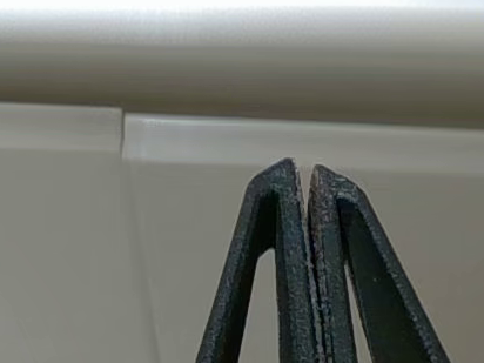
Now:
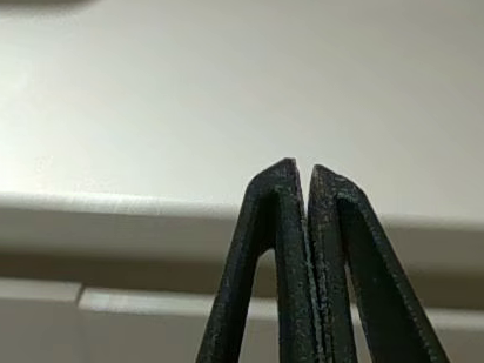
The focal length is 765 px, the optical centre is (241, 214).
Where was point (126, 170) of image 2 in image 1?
out of view
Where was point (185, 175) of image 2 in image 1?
out of view
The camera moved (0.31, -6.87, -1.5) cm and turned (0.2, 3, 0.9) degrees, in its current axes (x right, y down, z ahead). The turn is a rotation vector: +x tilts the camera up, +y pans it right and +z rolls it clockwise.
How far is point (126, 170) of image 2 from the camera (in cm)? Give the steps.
Match in image 1: out of view, so can't triangulate
Depth ≈ 29.6 cm
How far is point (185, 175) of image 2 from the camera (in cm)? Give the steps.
Match in image 1: out of view, so can't triangulate
Depth ≈ 29.3 cm
